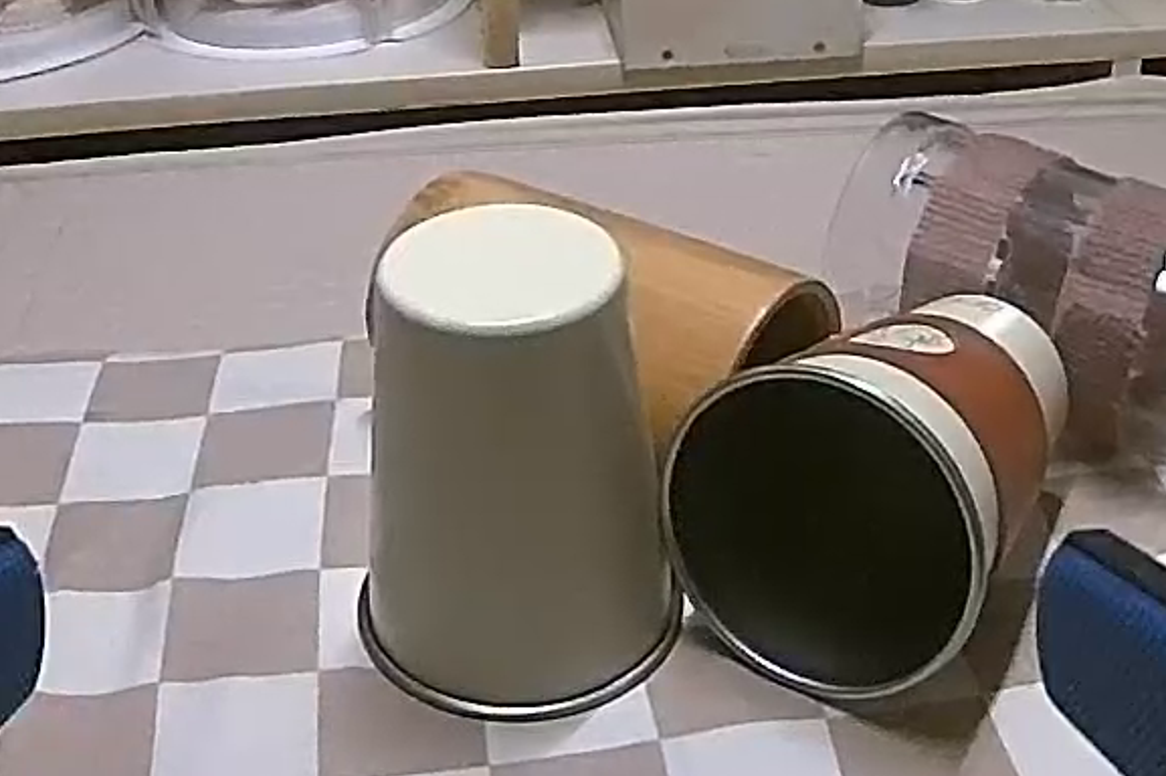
how far away is the brown-sleeved cup near (861,496) from the camera in this shot
I need it in centimetres. (Use 'none' if it's out of view.)
35.0 cm
Find a tan cup. Give the pixel, then the depth in centimetres. (Use 'none' if it's out of view.)
(708,304), 38.8 cm
What's the minimum gripper opening that fits around the cream cup near (514,457) in centimetres? (Use 'none' if it's out of view.)
6.8 cm
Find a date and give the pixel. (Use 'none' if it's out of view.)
none
Point to the checkered cloth, then give the depth in centimetres. (Use 'none' if it's out of view.)
(225,534), 41.1 cm
